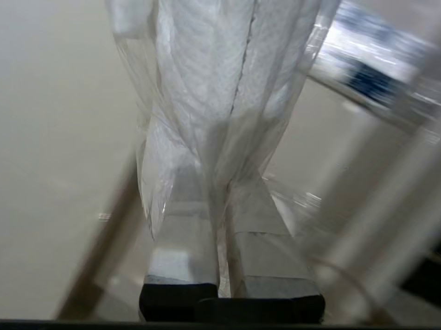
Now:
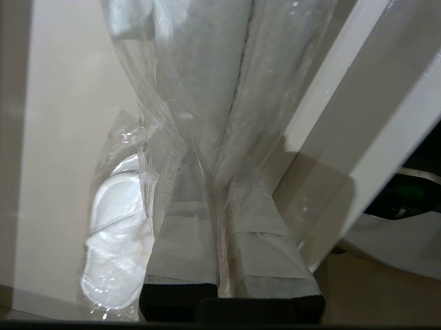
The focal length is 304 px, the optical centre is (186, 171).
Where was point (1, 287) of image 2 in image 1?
[95, 284]
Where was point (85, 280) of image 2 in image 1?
hidden
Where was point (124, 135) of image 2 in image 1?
hidden
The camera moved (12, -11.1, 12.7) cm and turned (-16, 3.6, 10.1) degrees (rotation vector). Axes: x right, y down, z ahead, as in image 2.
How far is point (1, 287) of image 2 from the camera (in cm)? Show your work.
Same point in image 1: (95, 284)
Lens distortion: small
Without the rotation = (95, 284) rotated by (16, -3.6, -10.1) degrees = (94, 211)
Disparity in x = 94 - 1 = 93 px
Pixels from centre = 94 - 186 = -92 px
Depth = (focal length * move right - pixels from centre * move ahead) / disparity = (304 * 12 - (-92) * 12.7) / 93 = (3648 - (-1168.4)) / 93 = 4816.4 / 93 = 51.8 cm
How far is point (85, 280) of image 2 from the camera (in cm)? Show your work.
Same point in image 1: hidden, so can't triangulate
Depth by eye ~ 47.1 cm
